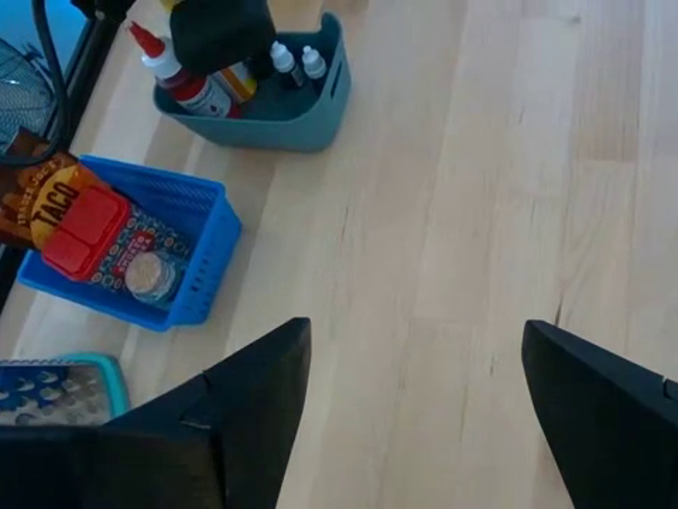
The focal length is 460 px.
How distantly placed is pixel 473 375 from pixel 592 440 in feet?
0.777

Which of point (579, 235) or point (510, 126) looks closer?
point (579, 235)

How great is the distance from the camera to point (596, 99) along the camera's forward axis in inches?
13.09

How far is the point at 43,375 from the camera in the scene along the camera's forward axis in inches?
13.40

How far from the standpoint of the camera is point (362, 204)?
36.7 centimetres

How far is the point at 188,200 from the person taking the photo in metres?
0.382

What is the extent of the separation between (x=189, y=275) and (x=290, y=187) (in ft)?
0.376

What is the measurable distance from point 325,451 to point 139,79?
412 millimetres

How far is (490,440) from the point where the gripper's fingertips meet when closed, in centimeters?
21.8

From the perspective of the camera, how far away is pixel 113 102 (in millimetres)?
491

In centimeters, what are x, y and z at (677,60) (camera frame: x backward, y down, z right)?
(-32.3, -14.6, 25.4)

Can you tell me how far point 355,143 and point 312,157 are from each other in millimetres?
38

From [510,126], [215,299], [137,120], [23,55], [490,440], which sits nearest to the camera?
[490,440]

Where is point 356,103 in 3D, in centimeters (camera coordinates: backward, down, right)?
(-39.8, -13.1, 1.6)

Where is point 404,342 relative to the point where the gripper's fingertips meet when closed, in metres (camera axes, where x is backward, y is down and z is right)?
(-0.214, 0.043, 0.029)

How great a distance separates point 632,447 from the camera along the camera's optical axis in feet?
0.211

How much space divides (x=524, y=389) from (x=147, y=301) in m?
0.267

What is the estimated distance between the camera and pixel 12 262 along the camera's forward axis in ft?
1.484

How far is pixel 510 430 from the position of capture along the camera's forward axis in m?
0.284

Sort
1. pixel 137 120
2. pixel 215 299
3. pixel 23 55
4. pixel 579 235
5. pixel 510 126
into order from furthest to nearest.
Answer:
pixel 23 55, pixel 137 120, pixel 215 299, pixel 510 126, pixel 579 235

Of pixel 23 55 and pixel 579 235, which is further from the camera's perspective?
pixel 23 55

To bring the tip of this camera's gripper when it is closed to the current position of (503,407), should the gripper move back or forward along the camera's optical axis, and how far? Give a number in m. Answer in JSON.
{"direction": "forward", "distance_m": 0.181}

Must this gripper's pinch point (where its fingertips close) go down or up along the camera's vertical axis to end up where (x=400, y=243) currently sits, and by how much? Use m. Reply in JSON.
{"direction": "up", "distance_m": 0.028}

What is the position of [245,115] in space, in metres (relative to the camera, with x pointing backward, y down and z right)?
(-0.428, -0.128, -0.085)

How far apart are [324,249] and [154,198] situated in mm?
156

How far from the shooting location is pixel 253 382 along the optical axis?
0.239ft

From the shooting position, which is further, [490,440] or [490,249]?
[490,249]
